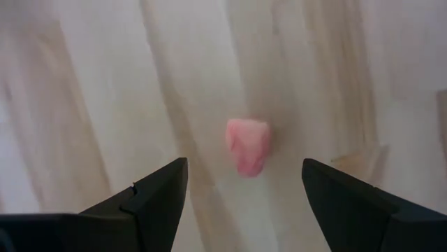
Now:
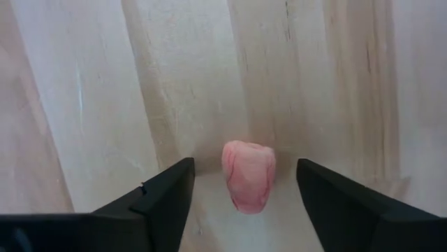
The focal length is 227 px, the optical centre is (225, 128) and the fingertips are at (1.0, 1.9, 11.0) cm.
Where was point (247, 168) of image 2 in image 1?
[245, 140]
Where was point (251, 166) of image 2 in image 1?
[249, 138]
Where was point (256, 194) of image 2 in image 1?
[255, 161]
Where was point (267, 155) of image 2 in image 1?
[262, 128]
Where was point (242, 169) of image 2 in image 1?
[242, 142]
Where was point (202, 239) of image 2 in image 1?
[212, 201]
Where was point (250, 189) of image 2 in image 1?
[249, 157]
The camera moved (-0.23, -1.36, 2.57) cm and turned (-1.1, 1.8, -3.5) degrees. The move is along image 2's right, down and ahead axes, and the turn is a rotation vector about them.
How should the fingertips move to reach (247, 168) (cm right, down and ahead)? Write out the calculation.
Same point in image 1: (245, 140)
Lens distortion: small
Without the rotation = (245, 140) rotated by (1.1, -1.8, 3.5) degrees = (237, 137)
Shift in y = 137 - 168 = -31 px
Pixels from centre = 137 - 128 = 9 px
Depth = (focal length * move down - pixels from centre * move ahead) / shift = (227 * (-1.36) - 9 * 2.57) / (-31) = (-308.72 - 23.13) / (-31) = -331.85 / (-31) = 10.7 cm
Right of the camera = (x - centre x) * depth / focal length = (247 - 225) * 10.7 / 227 = 1.0 cm
Down from the camera = (y - centre y) * depth / focal length = (168 - 128) * 10.7 / 227 = 1.9 cm
From the fingertips = (right, down, depth) - fingertips = (1.0, 1.9, 10.7) - (1.0, 1.9, 11.0) = (0.0, 0.0, -0.3) cm
Is that point where the fingertips would close? yes
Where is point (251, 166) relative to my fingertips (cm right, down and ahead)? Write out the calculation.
Same point in image 1: (249, 138)
Lens distortion: small
Without the rotation = (249, 138) rotated by (1.1, -1.8, 3.5) degrees = (241, 135)
Shift in y = 135 - 166 = -31 px
Pixels from centre = 135 - 128 = 7 px
Depth = (focal length * move down - pixels from centre * move ahead) / shift = (227 * (-1.36) - 7 * 2.57) / (-31) = (-308.72 - 17.99) / (-31) = -326.71 / (-31) = 10.5 cm
Right of the camera = (x - centre x) * depth / focal length = (251 - 225) * 10.5 / 227 = 1.2 cm
Down from the camera = (y - centre y) * depth / focal length = (166 - 128) * 10.5 / 227 = 1.8 cm
From the fingertips = (right, down, depth) - fingertips = (1.2, 1.8, 10.5) - (1.0, 1.9, 11.0) = (0.2, -0.1, -0.5) cm
Is that point where the fingertips would close? yes
